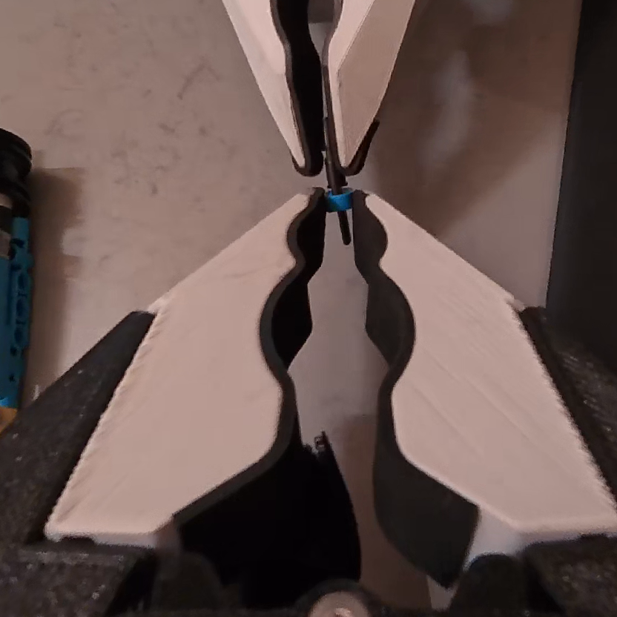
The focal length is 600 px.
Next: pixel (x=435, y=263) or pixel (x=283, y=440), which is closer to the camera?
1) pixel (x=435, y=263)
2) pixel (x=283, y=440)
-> 2) pixel (x=283, y=440)
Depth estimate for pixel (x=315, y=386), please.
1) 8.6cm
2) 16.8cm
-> 2) 16.8cm
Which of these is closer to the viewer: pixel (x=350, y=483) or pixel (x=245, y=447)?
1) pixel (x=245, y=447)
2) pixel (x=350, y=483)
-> 1) pixel (x=245, y=447)
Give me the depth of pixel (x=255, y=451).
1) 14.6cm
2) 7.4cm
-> 2) 7.4cm
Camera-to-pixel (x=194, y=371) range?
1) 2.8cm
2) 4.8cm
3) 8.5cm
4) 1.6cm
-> 3) 8.5cm
